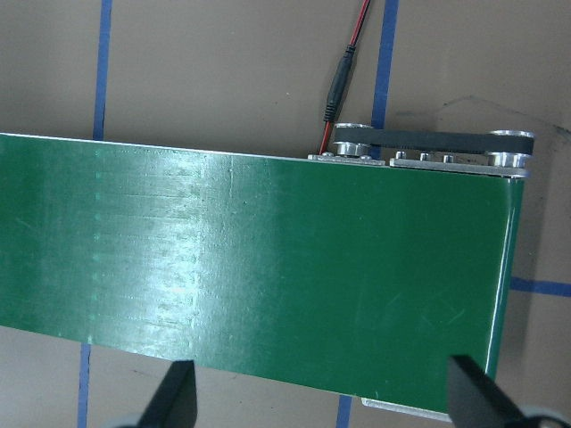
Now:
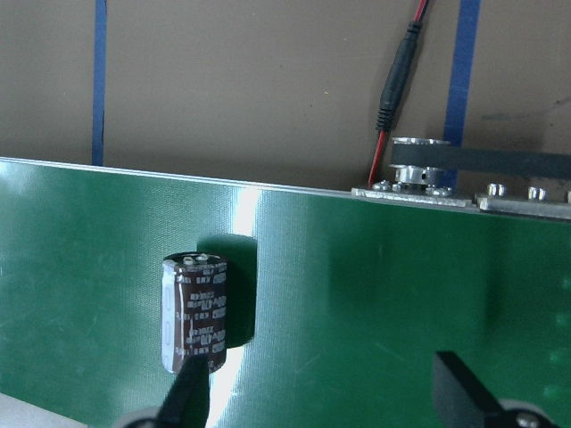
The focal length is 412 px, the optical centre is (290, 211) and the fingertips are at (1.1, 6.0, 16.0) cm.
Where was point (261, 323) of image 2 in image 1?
[230, 261]
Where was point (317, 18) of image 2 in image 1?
[281, 38]
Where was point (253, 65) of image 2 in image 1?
[232, 71]
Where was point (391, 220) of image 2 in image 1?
[334, 175]
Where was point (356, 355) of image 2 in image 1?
[305, 285]
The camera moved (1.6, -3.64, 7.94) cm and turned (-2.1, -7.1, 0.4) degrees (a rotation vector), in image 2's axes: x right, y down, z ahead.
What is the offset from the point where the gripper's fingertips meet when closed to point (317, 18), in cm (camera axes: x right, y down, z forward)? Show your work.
Match in image 1: (281, 38)
Lens distortion: small
Without the rotation = (281, 38) rotated by (2.1, 7.1, -0.4) degrees = (331, 19)
Disparity in x = 331 - 317 = 14 px
Pixels from centre = 331 - 290 = 41 px
Depth = (focal length * move right - pixels from centre * move ahead) / disparity = (412 * 1.6 - 41 * 7.94) / 14 = (659.2 - 325.54) / 14 = 333.66 / 14 = 23.8 cm
Right of the camera = (x - centre x) * depth / focal length = (317 - 290) * 23.8 / 412 = 1.6 cm
Down from the camera = (y - centre y) * depth / focal length = (18 - 211) * 23.8 / 412 = -11.1 cm
Offset = (right, down, depth) - fingertips = (1.6, -11.1, 23.8) - (1.1, 6.0, 16.0) = (0.5, -17.1, 7.8) cm
Between the fingers? no
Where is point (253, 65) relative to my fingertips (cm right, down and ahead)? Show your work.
Match in image 1: (232, 71)
Lens distortion: small
Without the rotation = (232, 71) rotated by (2.1, 7.1, -0.4) degrees = (282, 56)
Disparity in x = 282 - 253 = 29 px
Pixels from centre = 282 - 290 = -8 px
Depth = (focal length * move right - pixels from centre * move ahead) / disparity = (412 * 1.6 - (-8) * 7.94) / 29 = (659.2 - (-63.52)) / 29 = 722.72 / 29 = 24.9 cm
Right of the camera = (x - centre x) * depth / focal length = (253 - 290) * 24.9 / 412 = -2.2 cm
Down from the camera = (y - centre y) * depth / focal length = (65 - 211) * 24.9 / 412 = -8.8 cm
Offset = (right, down, depth) - fingertips = (-2.2, -8.8, 24.9) - (1.1, 6.0, 16.0) = (-3.3, -14.8, 8.9) cm
Between the fingers? no
